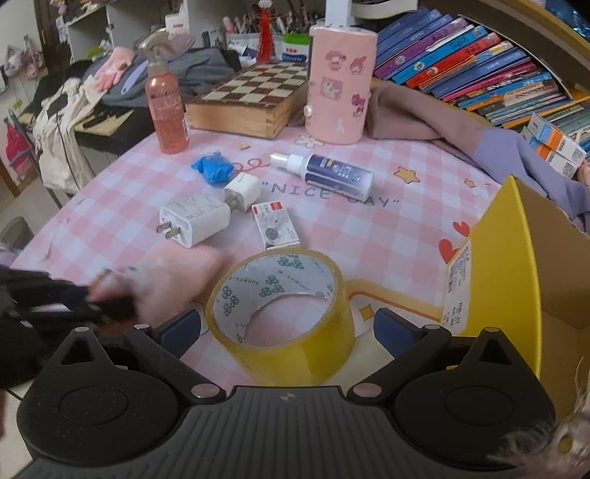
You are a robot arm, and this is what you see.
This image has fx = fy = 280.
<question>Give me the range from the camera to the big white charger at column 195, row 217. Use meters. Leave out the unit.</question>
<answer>0.225</answer>
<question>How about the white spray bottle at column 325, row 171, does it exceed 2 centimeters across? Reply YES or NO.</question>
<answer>YES</answer>
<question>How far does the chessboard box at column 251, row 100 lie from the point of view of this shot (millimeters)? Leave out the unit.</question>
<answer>352</answer>
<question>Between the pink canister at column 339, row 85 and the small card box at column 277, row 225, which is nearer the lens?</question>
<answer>small card box</answer>
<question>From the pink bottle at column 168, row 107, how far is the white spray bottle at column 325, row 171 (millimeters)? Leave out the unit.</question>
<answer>214</answer>
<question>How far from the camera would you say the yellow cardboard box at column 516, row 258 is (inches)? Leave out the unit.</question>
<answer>4.6</answer>
